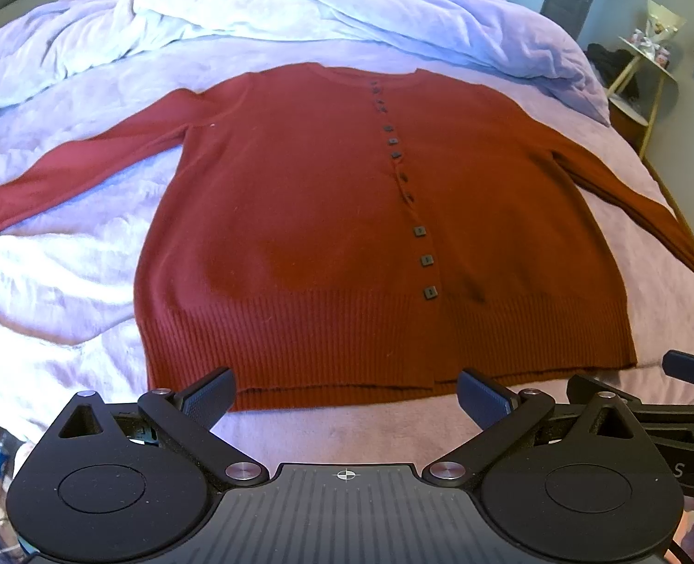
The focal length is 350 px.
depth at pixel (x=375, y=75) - 0.477 meters.
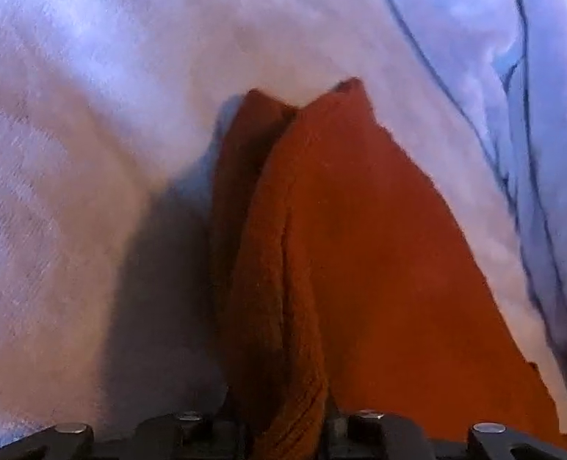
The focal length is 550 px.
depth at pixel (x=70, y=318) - 0.130 meters.
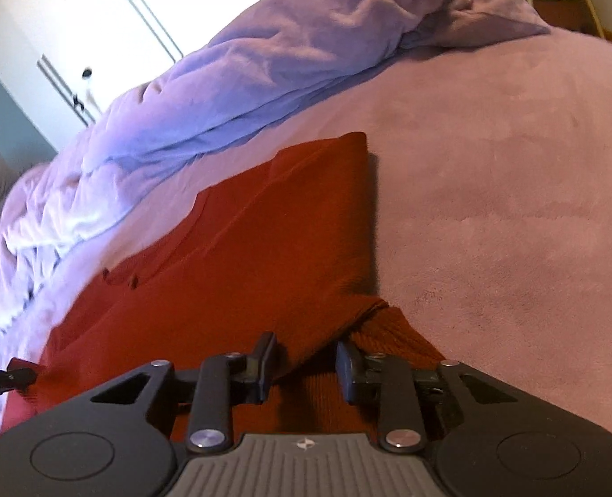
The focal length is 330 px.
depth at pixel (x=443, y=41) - 0.319 meters.
